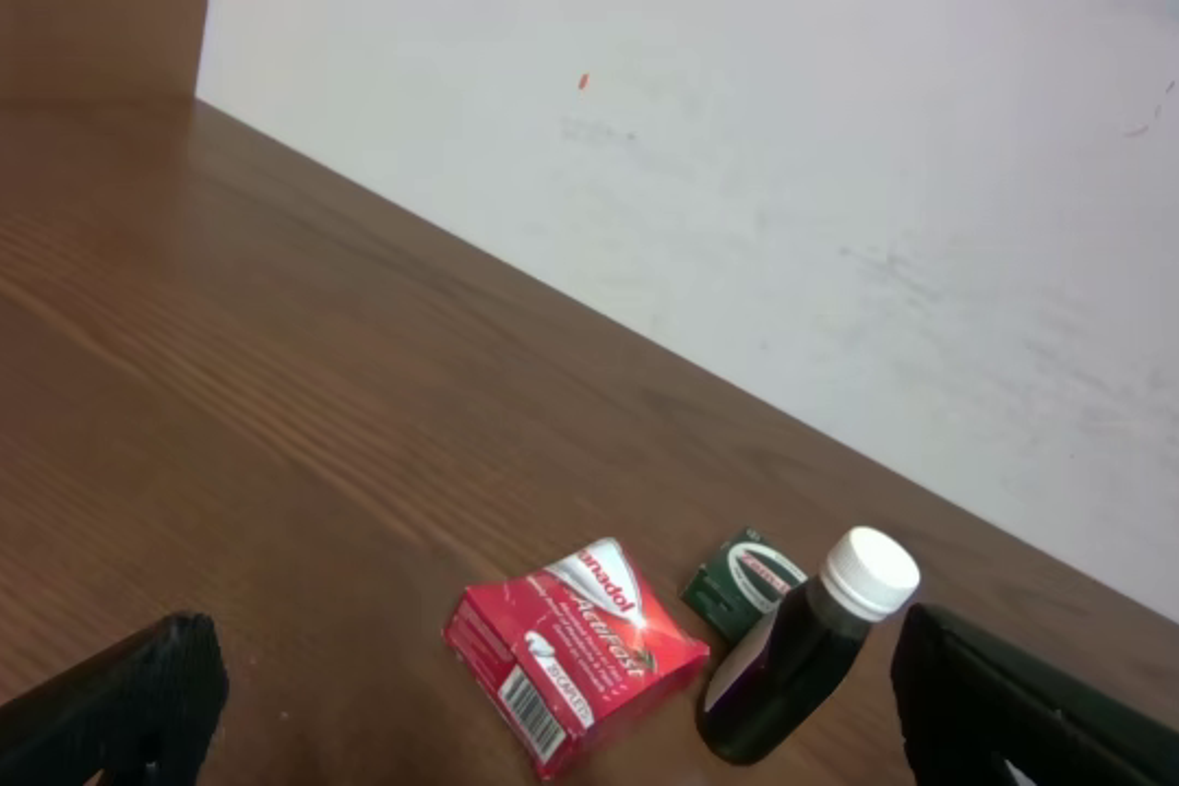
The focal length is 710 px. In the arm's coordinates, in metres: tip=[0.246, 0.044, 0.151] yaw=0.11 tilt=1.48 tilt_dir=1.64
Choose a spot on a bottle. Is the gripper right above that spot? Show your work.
Bottle: pixel (787, 664)
Going straight down, the gripper lands: below the picture
Offset right in the picture ≈ 0.147 m
Offset up in the picture ≈ 0.115 m
Picture right, in the arm's axes = (cos(yaw), sin(yaw)) = (cos(0.11), sin(0.11)) = (0.994, 0.110)
Picture up, in the arm's axes = (-sin(yaw), cos(yaw)) = (-0.110, 0.994)
Move = offset right * picture right + offset up * picture up = 0.147 * (0.994, 0.110) + 0.115 * (-0.110, 0.994) = (0.133, 0.130) m
New position = tip + move = (0.246, 0.044) + (0.133, 0.130) = (0.379, 0.174) m
Distance to move = sqrt(0.133^2 + 0.130^2) = 0.186 m
Lined up (within 0.02 m)? 0.186 >= 0.02, so no
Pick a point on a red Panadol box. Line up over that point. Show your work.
Red Panadol box: pixel (564, 634)
Going straight down, the gripper lands: below the picture
Offset right in the picture ≈ 0.064 m
Offset up in the picture ≈ 0.120 m
Picture right, in the arm's axes = (cos(yaw), sin(yaw)) = (cos(0.11), sin(0.11)) = (0.994, 0.110)
Picture up, in the arm's axes = (-sin(yaw), cos(yaw)) = (-0.110, 0.994)
Move = offset right * picture right + offset up * picture up = 0.064 * (0.994, 0.110) + 0.120 * (-0.110, 0.994) = (0.050, 0.126) m
New position = tip + move = (0.246, 0.044) + (0.050, 0.126) = (0.296, 0.170) m
Distance to move = sqrt(0.050^2 + 0.126^2) = 0.136 m
Lined up to begin with (within 0.02 m)? 0.136 >= 0.02, so no
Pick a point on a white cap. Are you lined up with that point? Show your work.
White cap: pixel (870, 575)
Going straight down, the gripper lands: below the picture
Offset right in the picture ≈ 0.153 m
Offset up in the picture ≈ 0.121 m
Picture right, in the arm's axes = (cos(yaw), sin(yaw)) = (cos(0.11), sin(0.11)) = (0.994, 0.110)
Picture up, in the arm's axes = (-sin(yaw), cos(yaw)) = (-0.110, 0.994)
Move = offset right * picture right + offset up * picture up = 0.153 * (0.994, 0.110) + 0.121 * (-0.110, 0.994) = (0.139, 0.137) m
New position = tip + move = (0.246, 0.044) + (0.139, 0.137) = (0.385, 0.181) m
Distance to move = sqrt(0.139^2 + 0.137^2) = 0.195 m
Lined up (within 0.02 m)? 0.195 >= 0.02, so no
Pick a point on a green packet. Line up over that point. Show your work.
Green packet: pixel (747, 577)
Going straight down, the gripper lands: below the picture
Offset right in the picture ≈ 0.172 m
Offset up in the picture ≈ 0.196 m
Picture right, in the arm's axes = (cos(yaw), sin(yaw)) = (cos(0.11), sin(0.11)) = (0.994, 0.110)
Picture up, in the arm's axes = (-sin(yaw), cos(yaw)) = (-0.110, 0.994)
Move = offset right * picture right + offset up * picture up = 0.172 * (0.994, 0.110) + 0.196 * (-0.110, 0.994) = (0.149, 0.214) m
New position = tip + move = (0.246, 0.044) + (0.149, 0.214) = (0.395, 0.258) m
Distance to move = sqrt(0.149^2 + 0.214^2) = 0.261 m
Lined up to begin with (within 0.02 m)? 0.261 >= 0.02, so no
